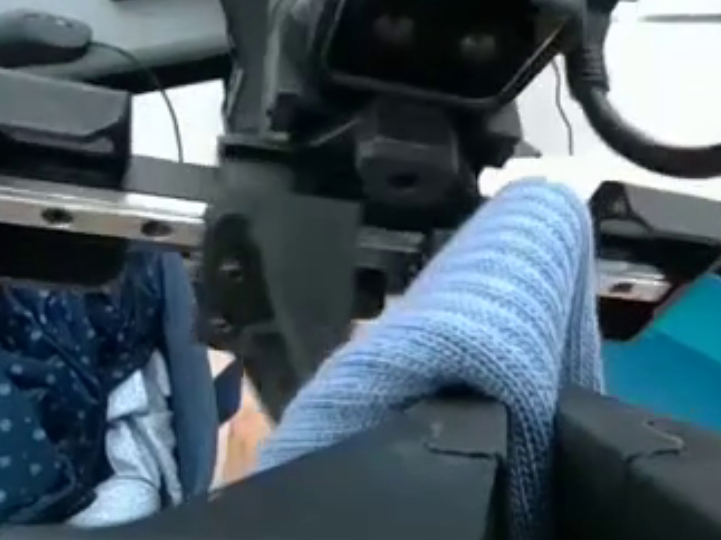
What is the range offset of the point at (135, 284) behind the point at (373, 190)?
(A) 0.283m (B) 1.186m (C) 2.429m (D) 0.579m
A
From this vantage point, how far off is the point at (416, 197)?
(A) 0.022m (B) 0.086m (C) 0.170m (D) 0.043m
C
Roughly how far is the point at (677, 353) from the point at (416, 197) in the actual scene?
(A) 0.431m (B) 0.773m
A
Find the depth of the point at (677, 353).
(A) 0.528m (B) 0.301m
A
